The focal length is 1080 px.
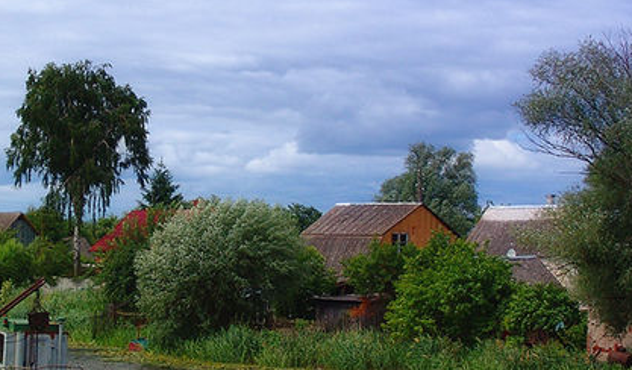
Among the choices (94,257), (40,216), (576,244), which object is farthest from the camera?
(40,216)

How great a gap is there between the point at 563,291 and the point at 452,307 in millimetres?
3428

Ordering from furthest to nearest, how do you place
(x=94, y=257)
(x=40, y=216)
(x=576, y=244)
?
(x=40, y=216) > (x=94, y=257) > (x=576, y=244)

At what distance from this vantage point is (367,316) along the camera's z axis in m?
40.4

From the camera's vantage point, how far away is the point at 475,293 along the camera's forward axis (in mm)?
34126

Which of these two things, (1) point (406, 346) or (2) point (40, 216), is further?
(2) point (40, 216)

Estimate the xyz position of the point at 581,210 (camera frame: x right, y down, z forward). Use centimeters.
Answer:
(741, 73, 3146)

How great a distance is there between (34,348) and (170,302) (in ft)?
58.9

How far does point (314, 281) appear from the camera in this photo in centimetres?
4351

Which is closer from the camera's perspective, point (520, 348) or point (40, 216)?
point (520, 348)

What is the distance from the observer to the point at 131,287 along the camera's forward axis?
45854 millimetres

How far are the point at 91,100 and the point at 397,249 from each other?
26095mm

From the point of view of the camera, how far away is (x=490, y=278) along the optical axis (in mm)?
34523

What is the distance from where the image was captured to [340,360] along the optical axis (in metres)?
35.5

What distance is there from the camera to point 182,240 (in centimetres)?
4091

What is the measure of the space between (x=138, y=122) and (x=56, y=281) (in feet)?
36.7

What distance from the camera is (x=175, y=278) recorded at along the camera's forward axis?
39.9 metres

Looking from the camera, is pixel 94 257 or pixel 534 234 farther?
pixel 94 257

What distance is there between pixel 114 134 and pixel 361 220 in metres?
16.8

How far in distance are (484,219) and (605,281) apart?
20.7 metres

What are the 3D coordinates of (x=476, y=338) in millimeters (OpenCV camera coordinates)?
(4959, 4804, 34157)

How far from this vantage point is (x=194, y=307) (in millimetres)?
40345

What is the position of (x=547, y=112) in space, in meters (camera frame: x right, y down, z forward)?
(6.56, -2.03, 31.94)
